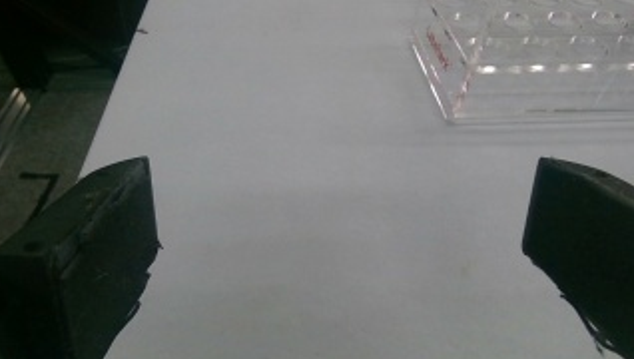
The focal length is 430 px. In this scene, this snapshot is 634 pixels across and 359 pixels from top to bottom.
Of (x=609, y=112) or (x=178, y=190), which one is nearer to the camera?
(x=178, y=190)

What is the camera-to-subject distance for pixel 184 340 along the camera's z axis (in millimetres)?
137

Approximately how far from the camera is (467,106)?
226mm

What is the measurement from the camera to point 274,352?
5.39 inches

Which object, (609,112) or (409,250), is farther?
(609,112)

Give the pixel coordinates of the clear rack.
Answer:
(571, 42)

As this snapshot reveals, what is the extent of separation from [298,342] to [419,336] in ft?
0.13

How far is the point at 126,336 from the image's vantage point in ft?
0.45

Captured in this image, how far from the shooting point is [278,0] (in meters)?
0.30

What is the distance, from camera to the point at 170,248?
0.16 m

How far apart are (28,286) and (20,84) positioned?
5.016 ft

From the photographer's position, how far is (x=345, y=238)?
16.8 centimetres

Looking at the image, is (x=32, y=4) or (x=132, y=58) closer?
(x=132, y=58)

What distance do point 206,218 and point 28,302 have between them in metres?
0.11

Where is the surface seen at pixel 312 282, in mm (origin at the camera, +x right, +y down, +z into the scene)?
(-2, 36, 154)

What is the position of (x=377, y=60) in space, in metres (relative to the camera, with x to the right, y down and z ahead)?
(0.035, -0.069, 0.252)

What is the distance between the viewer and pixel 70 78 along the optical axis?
1352 mm

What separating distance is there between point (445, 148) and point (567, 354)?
96 mm
